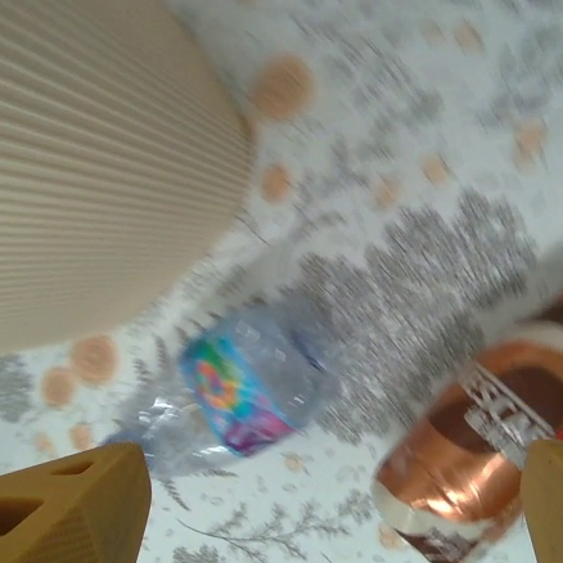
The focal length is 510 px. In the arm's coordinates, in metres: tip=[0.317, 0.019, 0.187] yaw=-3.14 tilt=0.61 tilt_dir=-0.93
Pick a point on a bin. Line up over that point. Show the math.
Bin: pixel (50, 170)
Going straight down, the gripper lands at: (468, 356)
Error right in the picture ≈ -0.122 m
Error up in the picture ≈ 0.076 m
Picture right, in the arm's axes = (cos(yaw), sin(yaw)) = (cos(-3.14), sin(-3.14)) = (-1.000, -0.002)
Picture up, in the arm's axes = (-sin(yaw), cos(yaw)) = (0.002, -1.000)
Move = error right × picture right + error up × picture up = -0.122 × (-1.000, -0.002) + 0.076 × (0.002, -1.000) = (0.122, -0.076) m
Target = tip + move = (0.317, 0.019) + (0.122, -0.076) = (0.439, -0.057) m
Distance to move = √(0.122² + (-0.076)²) = 0.144 m
Lined up already (within 0.02 m)? 0.144 ≥ 0.02, so no
